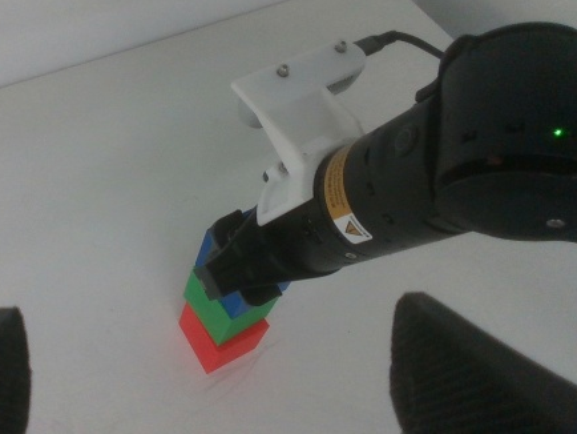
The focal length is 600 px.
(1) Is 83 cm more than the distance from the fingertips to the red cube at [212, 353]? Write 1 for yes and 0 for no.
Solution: 1
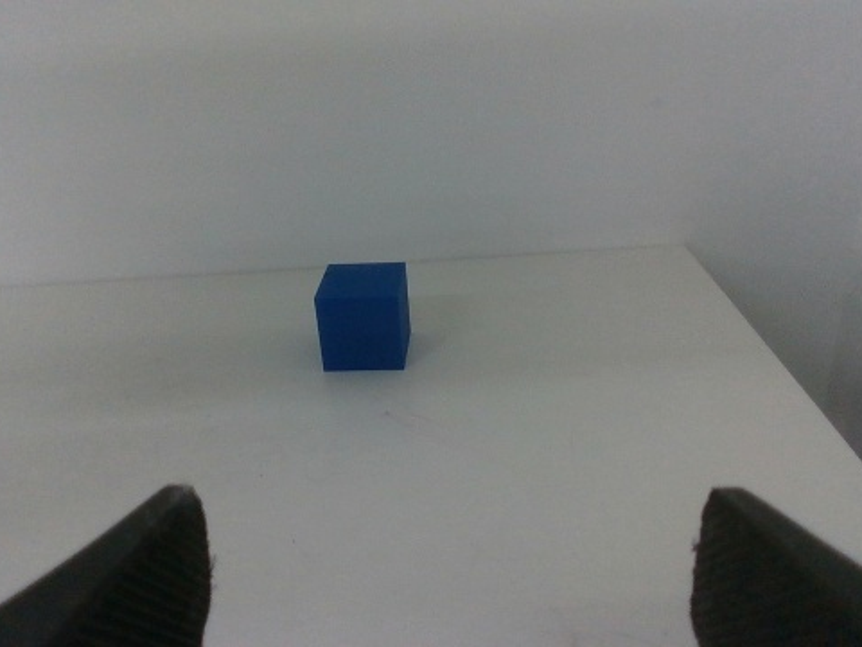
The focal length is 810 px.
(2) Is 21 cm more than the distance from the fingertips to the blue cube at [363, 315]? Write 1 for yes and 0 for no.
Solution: 0
